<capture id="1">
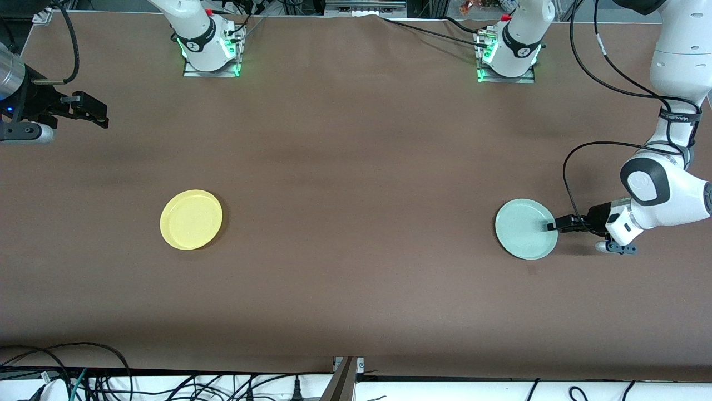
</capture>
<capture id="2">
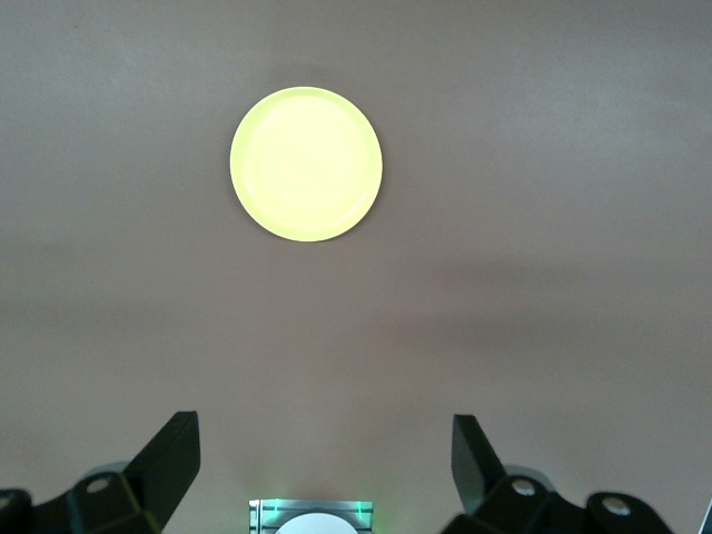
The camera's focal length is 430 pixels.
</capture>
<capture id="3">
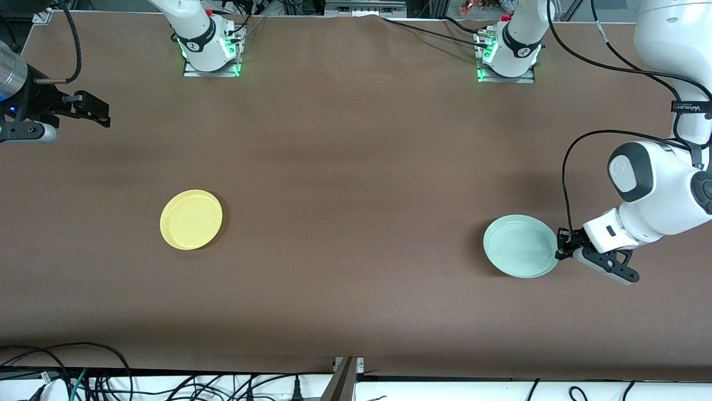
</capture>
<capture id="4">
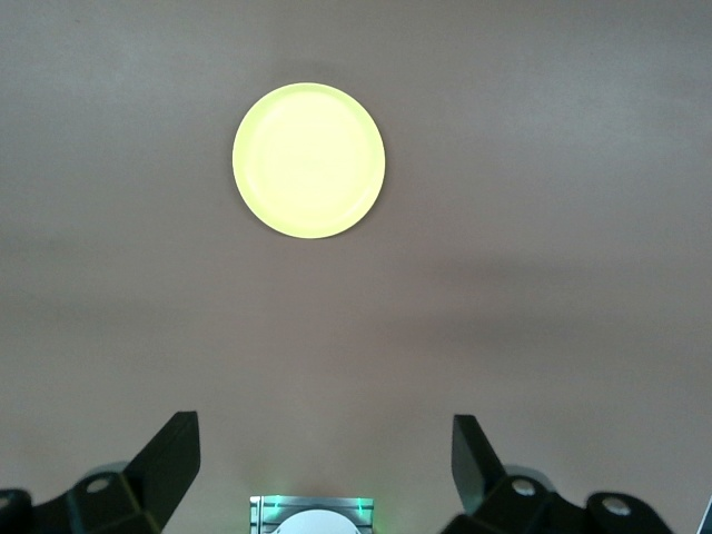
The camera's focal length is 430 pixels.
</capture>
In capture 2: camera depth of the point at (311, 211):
55.5 cm
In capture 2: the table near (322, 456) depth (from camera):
65.8 cm
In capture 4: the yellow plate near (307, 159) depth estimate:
53.6 cm
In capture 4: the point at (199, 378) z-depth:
61.2 cm
